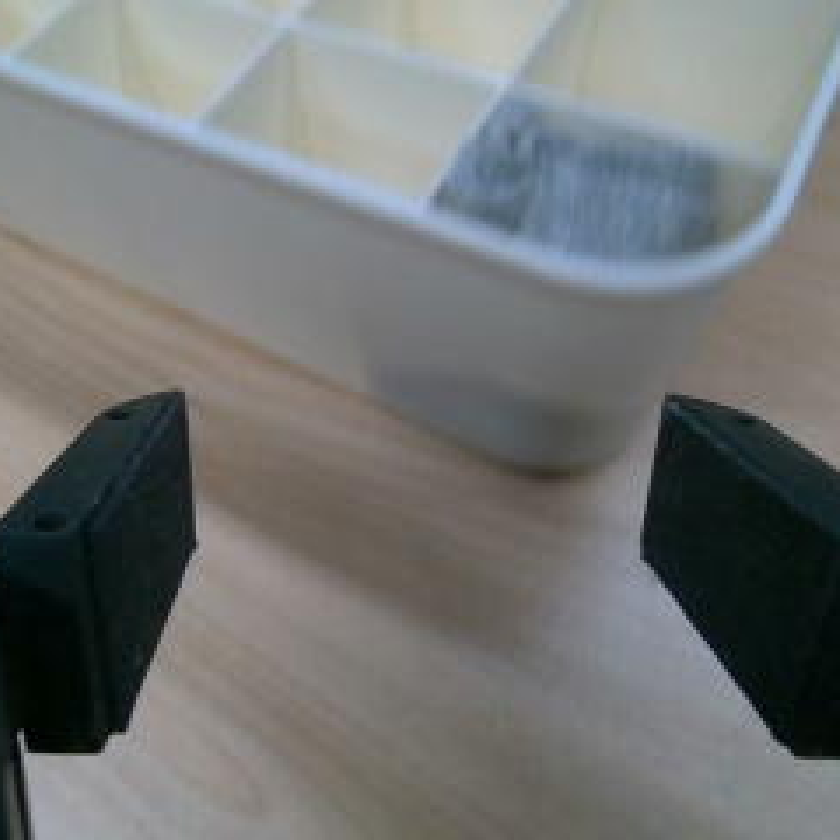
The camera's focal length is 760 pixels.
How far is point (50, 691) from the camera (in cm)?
7.1
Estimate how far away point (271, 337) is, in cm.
17.8
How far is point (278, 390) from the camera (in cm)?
19.0
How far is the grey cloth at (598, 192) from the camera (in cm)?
15.6
